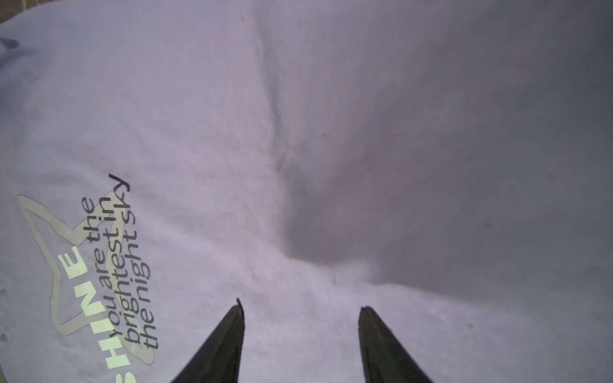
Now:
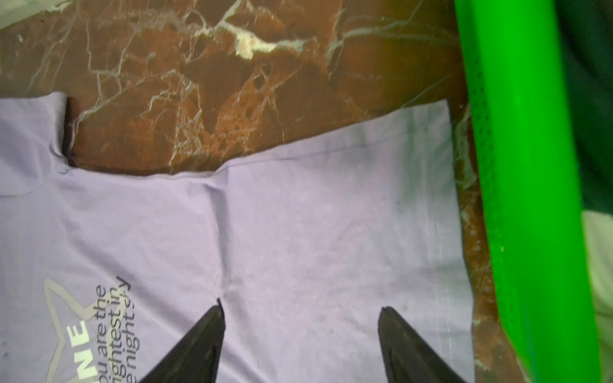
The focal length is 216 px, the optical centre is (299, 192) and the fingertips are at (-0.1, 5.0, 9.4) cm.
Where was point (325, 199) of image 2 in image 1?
out of view
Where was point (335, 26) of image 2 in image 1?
out of view
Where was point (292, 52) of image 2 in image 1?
out of view
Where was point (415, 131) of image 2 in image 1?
out of view
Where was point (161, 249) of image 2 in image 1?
[161, 119]
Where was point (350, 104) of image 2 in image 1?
out of view
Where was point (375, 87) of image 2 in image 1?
out of view
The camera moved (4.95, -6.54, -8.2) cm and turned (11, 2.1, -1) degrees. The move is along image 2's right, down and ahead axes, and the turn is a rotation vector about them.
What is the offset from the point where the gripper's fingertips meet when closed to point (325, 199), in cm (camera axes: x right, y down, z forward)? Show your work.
Same point in image 1: out of view, so can't triangulate
Estimated depth ~ 17.3 cm
Right of the camera = (x - centre x) * depth / focal length = (325 - 299) * 17.3 / 216 = 2.1 cm
Down from the camera = (y - centre y) * depth / focal length = (199 - 192) * 17.3 / 216 = 0.6 cm
From the fingertips = (right, down, depth) - fingertips = (2.1, 0.6, 17.3) - (-0.1, 5.0, 9.4) = (2.2, -4.4, 7.9) cm
Between the fingers? no
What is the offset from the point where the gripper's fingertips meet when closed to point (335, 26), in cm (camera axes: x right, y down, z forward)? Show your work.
Same point in image 1: out of view, so can't triangulate
Estimated depth ~ 17.0 cm
Right of the camera ~ 2.8 cm
Down from the camera ~ -12.2 cm
From the fingertips = (right, down, depth) - fingertips = (2.8, -12.2, 17.0) - (-0.1, 5.0, 9.4) = (2.9, -17.2, 7.6) cm
Between the fingers? no
